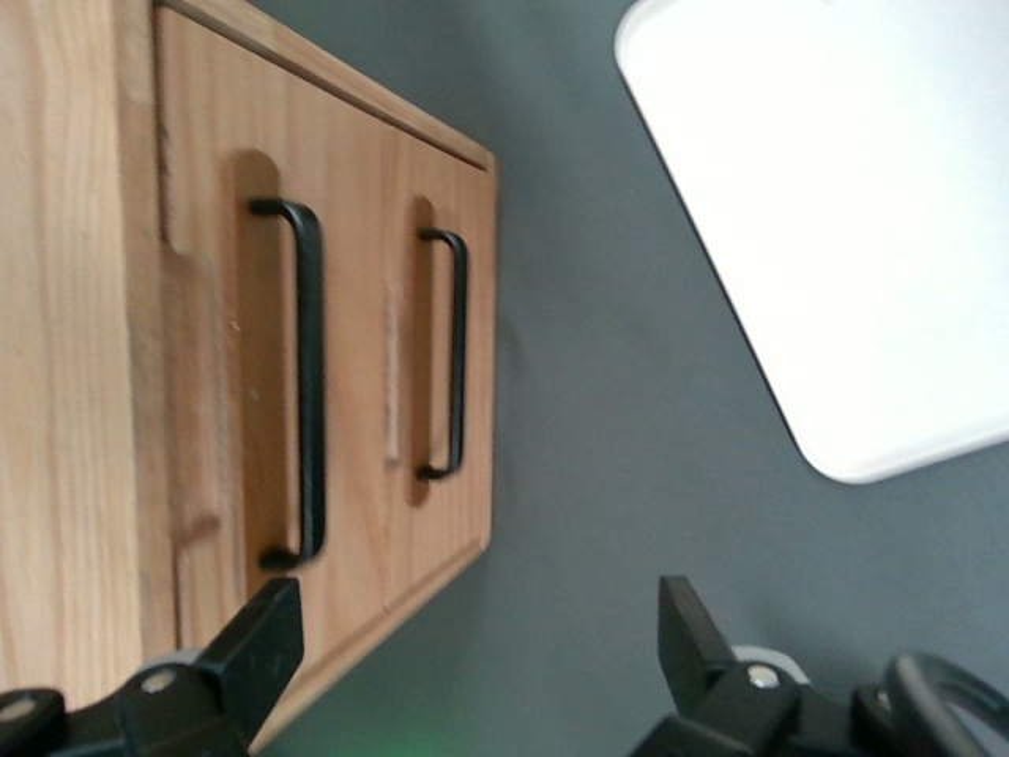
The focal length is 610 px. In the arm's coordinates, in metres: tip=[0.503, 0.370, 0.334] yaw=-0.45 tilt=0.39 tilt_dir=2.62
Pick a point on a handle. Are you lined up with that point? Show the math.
Handle: at (303, 221)
Spot straight below the gripper: (671, 400)
Gap right in the image: about -0.116 m
Gap up in the image: about 0.112 m
Image right, in the arm's axes = (cos(yaw), sin(yaw)) = (cos(-0.45), sin(-0.45)) = (0.900, -0.435)
Image up, in the arm's axes = (-sin(yaw), cos(yaw)) = (0.435, 0.900)
Move = gap right * image right + gap up * image up = -0.116 * (0.900, -0.435) + 0.112 * (0.435, 0.900) = (-0.056, 0.151) m
Target = tip + move = (0.503, 0.370) + (-0.056, 0.151) = (0.447, 0.521) m
Length of the move = sqrt((-0.056)^2 + 0.151^2) = 0.161 m
Lined up (within 0.02 m)? 0.161 >= 0.02, so no
